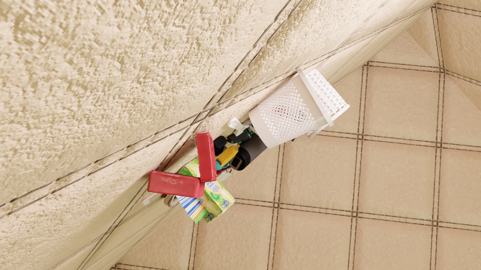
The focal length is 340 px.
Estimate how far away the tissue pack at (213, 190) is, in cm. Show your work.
Opposite edges: (181, 169), (219, 215)
Physical size across the line of sight ≈ 19.2 cm
Size in the image = sqrt((219 - 181)^2 + (215 - 169)^2) = 60 px
Distance = focal length * physical size / size in the image = 340 * 19.2 / 60 = 108.8 cm
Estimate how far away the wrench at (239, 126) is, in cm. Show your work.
Opposite edges: (233, 133), (248, 120)
Physical size across the line of sight ≈ 6.5 cm
Size in the image = sqrt((248 - 233)^2 + (133 - 120)^2) = 20 px
Distance = focal length * physical size / size in the image = 340 * 6.5 / 20 = 110.5 cm
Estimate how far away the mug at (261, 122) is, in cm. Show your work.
Opposite edges: (254, 108), (270, 134)
Physical size across the line of sight ≈ 10.7 cm
Size in the image = sqrt((270 - 254)^2 + (134 - 108)^2) = 31 px
Distance = focal length * physical size / size in the image = 340 * 10.7 / 31 = 117.4 cm
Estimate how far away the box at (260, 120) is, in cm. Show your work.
Opposite edges: (256, 107), (267, 130)
Physical size across the line of sight ≈ 10.5 cm
Size in the image = sqrt((267 - 256)^2 + (130 - 107)^2) = 25 px
Distance = focal length * physical size / size in the image = 340 * 10.5 / 25 = 142.8 cm
